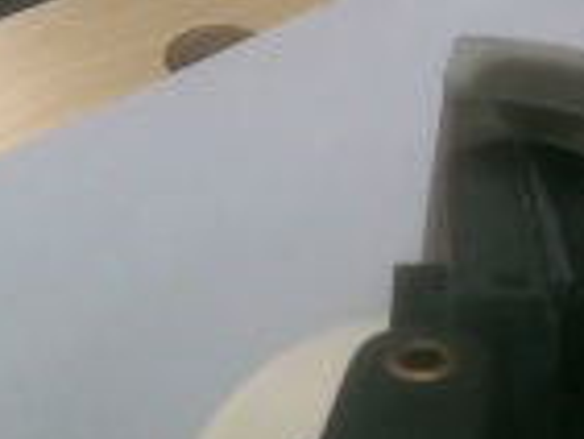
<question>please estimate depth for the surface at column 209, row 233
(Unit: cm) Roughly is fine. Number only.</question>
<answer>32</answer>
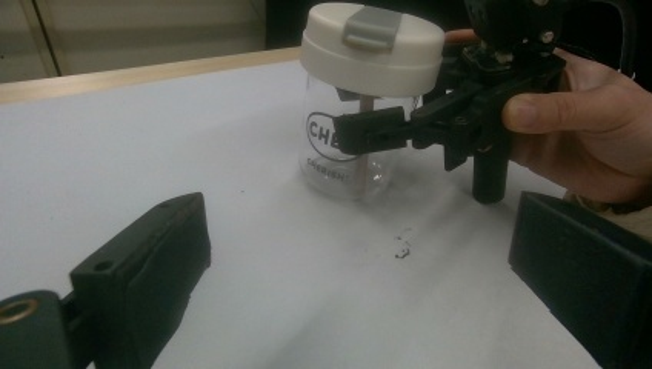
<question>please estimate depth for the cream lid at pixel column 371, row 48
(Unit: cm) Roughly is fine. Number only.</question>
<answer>16</answer>
